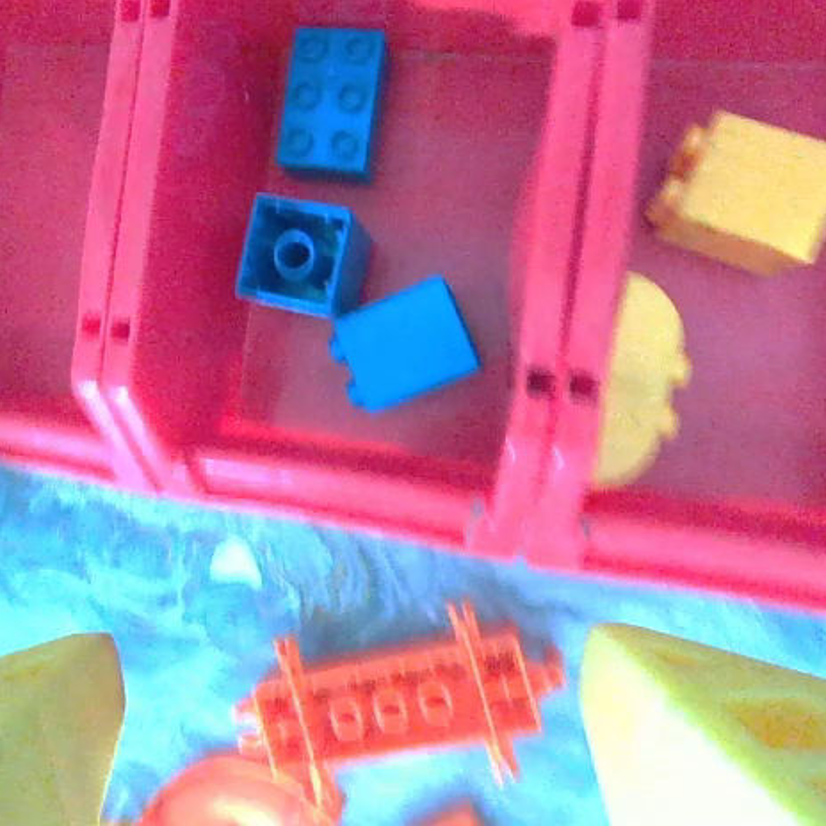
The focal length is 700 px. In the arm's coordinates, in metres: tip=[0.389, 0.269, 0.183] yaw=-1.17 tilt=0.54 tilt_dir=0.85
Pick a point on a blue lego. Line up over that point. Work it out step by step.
Blue lego: at (403, 346)
Spot straight below the gripper: (451, 527)
Offset right in the picture ≈ -0.013 m
Offset up in the picture ≈ 0.057 m
Picture right, in the arm's axes = (cos(yaw), sin(yaw)) = (cos(-1.17), sin(-1.17)) = (0.390, -0.921)
Picture up, in the arm's axes = (-sin(yaw), cos(yaw)) = (0.921, 0.390)
Move = offset right · picture right + offset up · picture up = -0.013 · (0.390, -0.921) + 0.057 · (0.921, 0.390) = (0.047, 0.034) m
Target = tip + move = (0.389, 0.269) + (0.047, 0.034) = (0.436, 0.303) m
Length of the move = √(0.047² + 0.034²) = 0.058 m
Lined up before moving (within 0.02 m)? 0.058 ≥ 0.02, so no
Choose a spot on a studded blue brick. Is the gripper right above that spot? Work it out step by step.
Studded blue brick: at (335, 77)
Spot straight below the gripper: (451, 527)
Offset right in the picture ≈ -0.035 m
Offset up in the picture ≈ 0.150 m
Picture right, in the arm's axes = (cos(yaw), sin(yaw)) = (cos(-1.17), sin(-1.17)) = (0.390, -0.921)
Picture up, in the arm's axes = (-sin(yaw), cos(yaw)) = (0.921, 0.390)
Move = offset right · picture right + offset up · picture up = -0.035 · (0.390, -0.921) + 0.150 · (0.921, 0.390) = (0.124, 0.091) m
Target = tip + move = (0.389, 0.269) + (0.124, 0.091) = (0.513, 0.360) m
Length of the move = √(0.124² + 0.091²) = 0.154 m
Lined up (within 0.02 m)? 0.154 ≥ 0.02, so no
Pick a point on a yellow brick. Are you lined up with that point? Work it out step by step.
Yellow brick: at (752, 194)
Spot straight below the gripper: (451, 527)
Offset right in the picture ≈ 0.088 m
Offset up in the picture ≈ 0.094 m
Picture right, in the arm's axes = (cos(yaw), sin(yaw)) = (cos(-1.17), sin(-1.17)) = (0.390, -0.921)
Picture up, in the arm's axes = (-sin(yaw), cos(yaw)) = (0.921, 0.390)
Move = offset right · picture right + offset up · picture up = 0.088 · (0.390, -0.921) + 0.094 · (0.921, 0.390) = (0.121, -0.044) m
Target = tip + move = (0.389, 0.269) + (0.121, -0.044) = (0.510, 0.225) m
Length of the move = √(0.121² + (-0.044)²) = 0.129 m
Lined up (within 0.02 m)? 0.129 ≥ 0.02, so no
